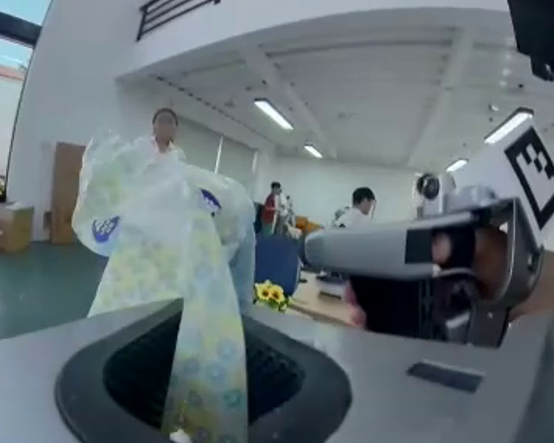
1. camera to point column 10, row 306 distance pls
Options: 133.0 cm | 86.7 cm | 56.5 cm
86.7 cm
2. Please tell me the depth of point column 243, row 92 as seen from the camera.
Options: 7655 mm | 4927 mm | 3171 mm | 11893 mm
3171 mm
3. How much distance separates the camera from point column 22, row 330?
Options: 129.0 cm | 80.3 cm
80.3 cm
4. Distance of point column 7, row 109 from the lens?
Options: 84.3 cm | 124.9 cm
124.9 cm
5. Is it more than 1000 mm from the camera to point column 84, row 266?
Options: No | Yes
Yes
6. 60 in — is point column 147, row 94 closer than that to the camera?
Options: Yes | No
No
